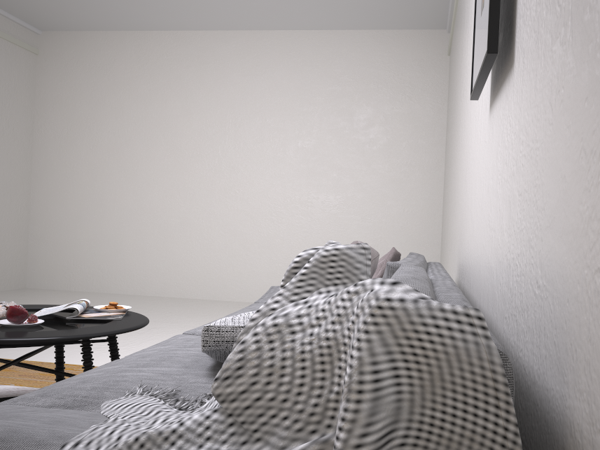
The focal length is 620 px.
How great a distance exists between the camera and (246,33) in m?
7.41

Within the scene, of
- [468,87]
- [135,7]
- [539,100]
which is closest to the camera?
[539,100]

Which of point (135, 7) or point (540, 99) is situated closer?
point (540, 99)

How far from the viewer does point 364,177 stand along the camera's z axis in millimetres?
7101

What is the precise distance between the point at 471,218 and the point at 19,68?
6.63 m

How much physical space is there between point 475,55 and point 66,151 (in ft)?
22.1

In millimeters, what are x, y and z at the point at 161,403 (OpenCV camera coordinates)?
(-299, 386, 1348)

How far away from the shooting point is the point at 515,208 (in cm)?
145

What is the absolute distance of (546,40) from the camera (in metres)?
1.16

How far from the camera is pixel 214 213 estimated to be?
744 cm

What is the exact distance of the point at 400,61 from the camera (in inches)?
277

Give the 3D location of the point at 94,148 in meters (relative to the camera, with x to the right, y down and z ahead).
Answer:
(-2.53, -0.95, 7.76)

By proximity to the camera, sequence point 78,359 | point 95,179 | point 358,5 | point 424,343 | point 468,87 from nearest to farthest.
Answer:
point 424,343 → point 468,87 → point 78,359 → point 358,5 → point 95,179

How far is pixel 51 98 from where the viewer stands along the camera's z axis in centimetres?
788

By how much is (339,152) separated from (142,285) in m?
2.87

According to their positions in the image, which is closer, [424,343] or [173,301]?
[424,343]

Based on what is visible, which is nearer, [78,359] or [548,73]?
[548,73]

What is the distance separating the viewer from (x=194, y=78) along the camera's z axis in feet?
24.7

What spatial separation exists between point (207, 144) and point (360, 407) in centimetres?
688

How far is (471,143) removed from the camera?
9.77 ft

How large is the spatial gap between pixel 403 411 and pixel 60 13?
7.48m

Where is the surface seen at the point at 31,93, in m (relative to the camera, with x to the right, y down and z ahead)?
(-3.32, -1.63, 7.84)

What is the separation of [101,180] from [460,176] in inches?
206
